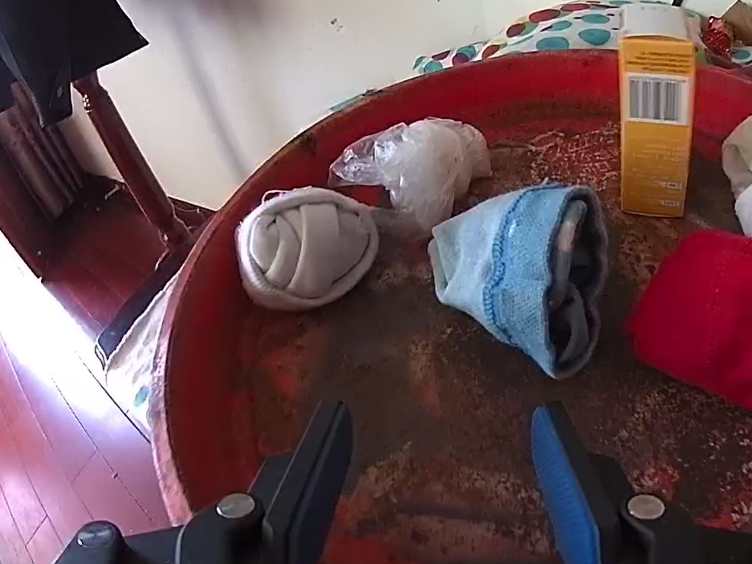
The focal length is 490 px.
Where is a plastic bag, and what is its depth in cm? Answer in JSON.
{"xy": [414, 167], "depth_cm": 20.4}
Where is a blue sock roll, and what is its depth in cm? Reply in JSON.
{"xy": [519, 270], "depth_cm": 14.3}
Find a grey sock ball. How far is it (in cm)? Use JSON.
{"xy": [303, 246], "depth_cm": 18.2}
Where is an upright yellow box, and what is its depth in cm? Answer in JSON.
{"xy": [658, 119], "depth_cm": 17.6}
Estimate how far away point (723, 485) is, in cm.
12.4
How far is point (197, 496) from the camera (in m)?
0.118
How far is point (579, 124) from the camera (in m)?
0.277
